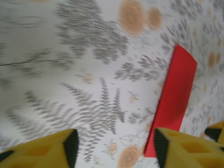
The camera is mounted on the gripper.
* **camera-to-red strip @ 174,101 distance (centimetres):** 24.9
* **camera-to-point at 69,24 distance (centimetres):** 12.5
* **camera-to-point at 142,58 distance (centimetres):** 18.7
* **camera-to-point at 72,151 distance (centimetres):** 8.4
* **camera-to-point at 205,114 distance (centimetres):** 34.8
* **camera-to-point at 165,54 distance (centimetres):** 21.4
